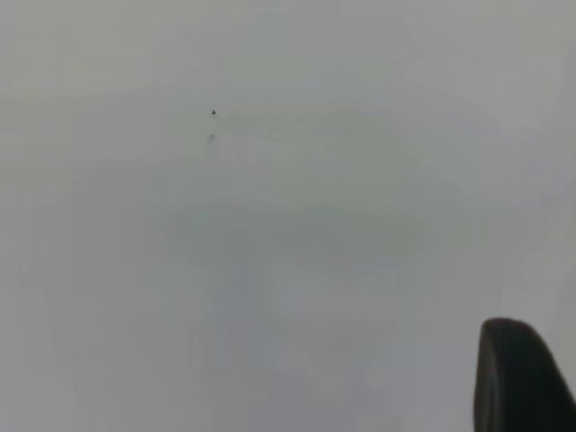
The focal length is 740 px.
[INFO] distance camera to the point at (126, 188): 533 millimetres
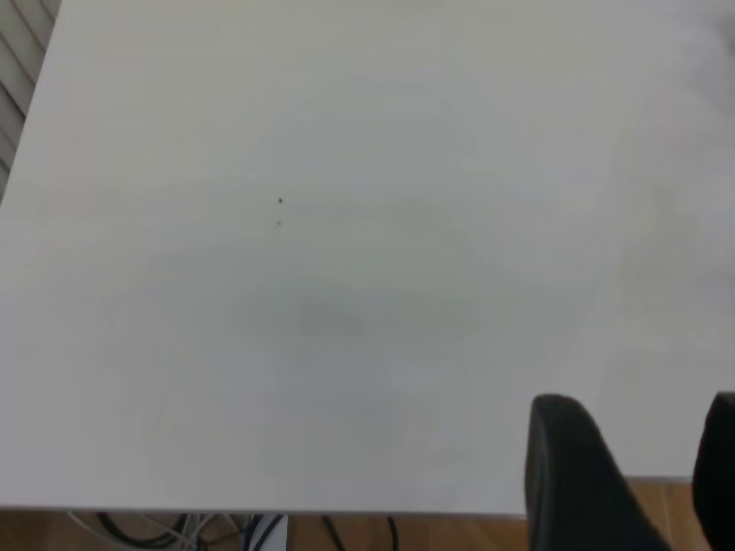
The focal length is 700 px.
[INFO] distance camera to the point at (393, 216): 548 millimetres
